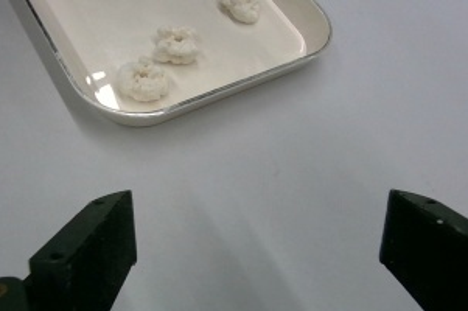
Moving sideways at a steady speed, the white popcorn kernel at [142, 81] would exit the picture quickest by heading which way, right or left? left
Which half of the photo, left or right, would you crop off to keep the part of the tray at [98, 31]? right
